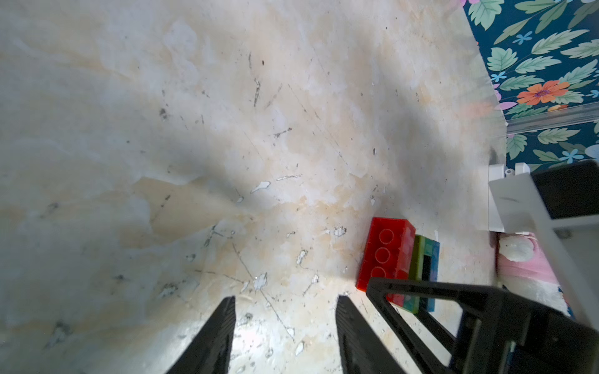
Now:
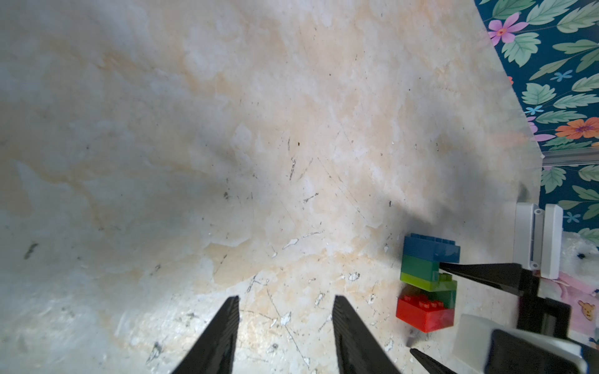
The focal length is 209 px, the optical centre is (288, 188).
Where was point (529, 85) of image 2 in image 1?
[493, 50]
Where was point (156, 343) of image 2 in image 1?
[60, 320]
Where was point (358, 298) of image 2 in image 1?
[346, 257]
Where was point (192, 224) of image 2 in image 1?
[111, 147]
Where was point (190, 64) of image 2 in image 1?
out of view
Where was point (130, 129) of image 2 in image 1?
out of view
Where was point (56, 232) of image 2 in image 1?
out of view
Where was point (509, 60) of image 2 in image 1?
[475, 23]
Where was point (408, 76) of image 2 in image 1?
[385, 13]
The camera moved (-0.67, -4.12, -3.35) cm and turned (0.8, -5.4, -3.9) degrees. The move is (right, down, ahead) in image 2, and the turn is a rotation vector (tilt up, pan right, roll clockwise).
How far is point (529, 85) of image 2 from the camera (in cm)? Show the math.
In image 1: (493, 50)
Lens distortion: small, but non-square pixels can throw off triangulation
Depth ≈ 46.5 cm
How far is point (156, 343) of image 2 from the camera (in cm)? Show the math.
In image 1: (60, 320)
Lens distortion: small, but non-square pixels can throw off triangulation
Depth ≈ 12.0 cm
